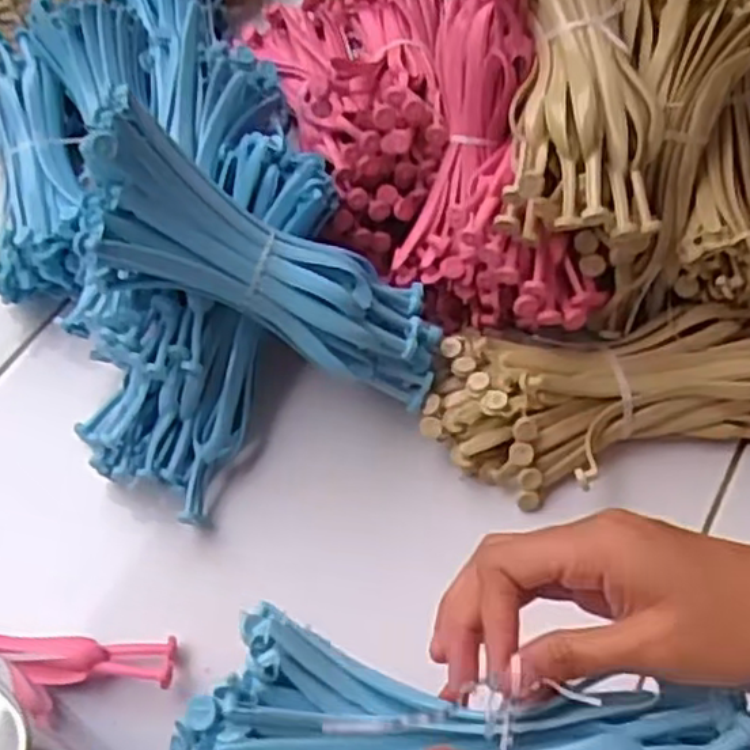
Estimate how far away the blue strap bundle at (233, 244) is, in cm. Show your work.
Edge pixels: (81, 150), (431, 385)
Physical size ≈ 22.4 cm
Apparent size = √((431 − 81)² + (385 − 150)²) = 422 px
Focal length ≈ 880 px
Depth = focal length × physical size / apparent size = 880 × 22.4 / 422 = 46.7 cm
